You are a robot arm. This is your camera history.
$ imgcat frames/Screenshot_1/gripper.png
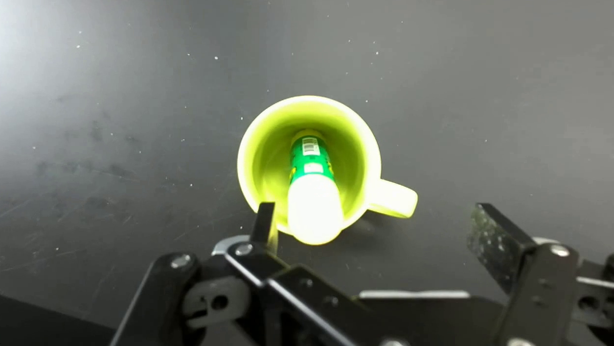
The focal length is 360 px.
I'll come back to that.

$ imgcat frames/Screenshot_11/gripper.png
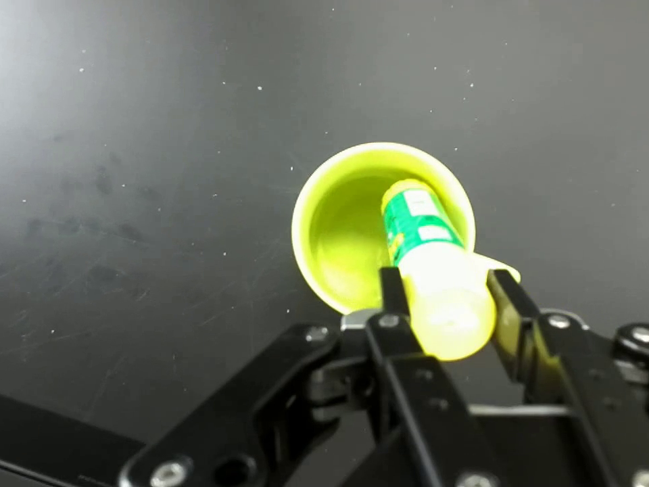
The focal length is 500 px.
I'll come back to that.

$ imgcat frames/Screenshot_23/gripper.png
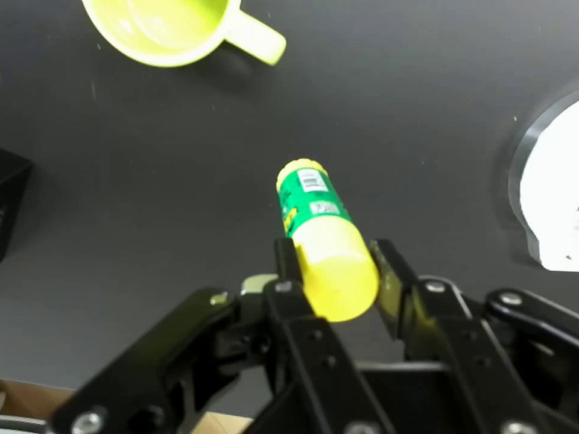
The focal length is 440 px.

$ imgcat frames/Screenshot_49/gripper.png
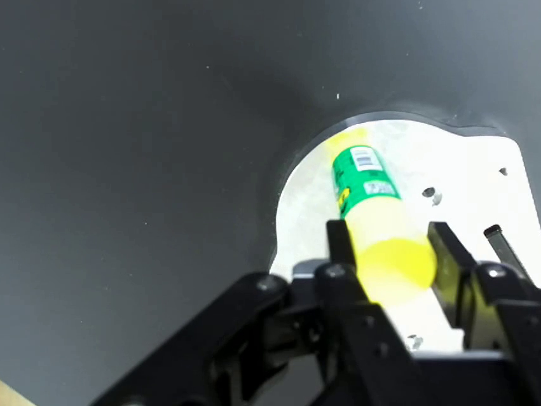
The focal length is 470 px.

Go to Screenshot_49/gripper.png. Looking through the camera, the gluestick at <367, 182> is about 189 millimetres away.
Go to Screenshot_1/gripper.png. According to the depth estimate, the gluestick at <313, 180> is 208 millimetres from the camera.
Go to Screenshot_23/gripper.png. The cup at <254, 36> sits 263 millimetres from the camera.
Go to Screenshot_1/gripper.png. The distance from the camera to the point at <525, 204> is 314 millimetres.
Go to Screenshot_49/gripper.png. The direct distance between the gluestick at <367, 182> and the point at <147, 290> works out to 229 millimetres.
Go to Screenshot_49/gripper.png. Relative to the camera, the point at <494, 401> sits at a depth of 82 millimetres.
